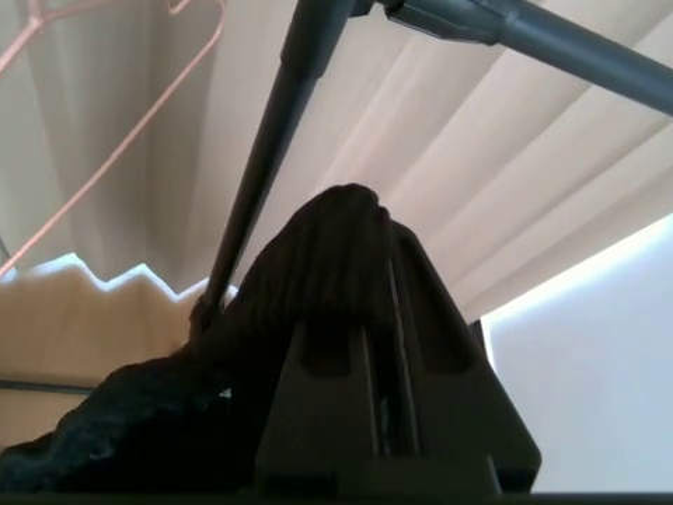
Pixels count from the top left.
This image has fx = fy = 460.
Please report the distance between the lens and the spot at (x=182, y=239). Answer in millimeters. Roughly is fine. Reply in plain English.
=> Close to 1198 mm.
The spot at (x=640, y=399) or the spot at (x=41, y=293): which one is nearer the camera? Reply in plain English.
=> the spot at (x=640, y=399)
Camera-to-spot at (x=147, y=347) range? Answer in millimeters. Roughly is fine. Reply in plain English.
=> Approximately 1249 mm.
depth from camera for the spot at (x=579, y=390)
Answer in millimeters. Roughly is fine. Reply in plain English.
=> Its depth is about 1193 mm.
